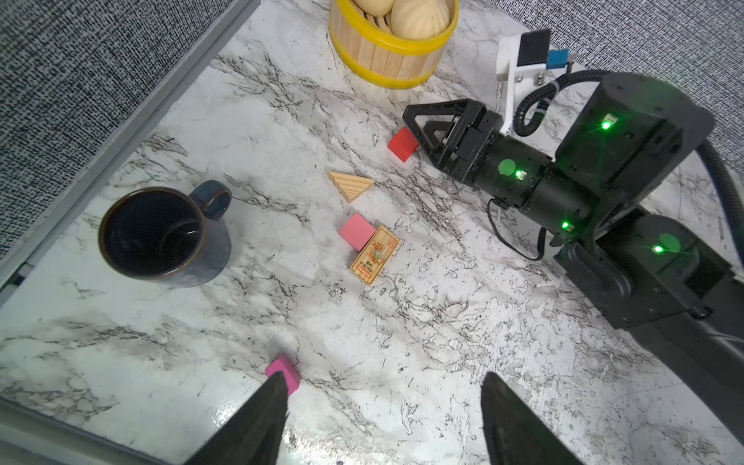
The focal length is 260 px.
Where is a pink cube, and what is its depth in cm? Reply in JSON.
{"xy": [357, 231], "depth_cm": 28.8}
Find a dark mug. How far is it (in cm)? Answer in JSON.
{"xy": [161, 233], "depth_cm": 22.9}
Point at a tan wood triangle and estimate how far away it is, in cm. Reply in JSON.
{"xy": [351, 185], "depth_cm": 29.8}
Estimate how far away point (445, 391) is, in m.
0.286
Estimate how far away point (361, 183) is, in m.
0.302
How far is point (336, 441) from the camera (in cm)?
25.1
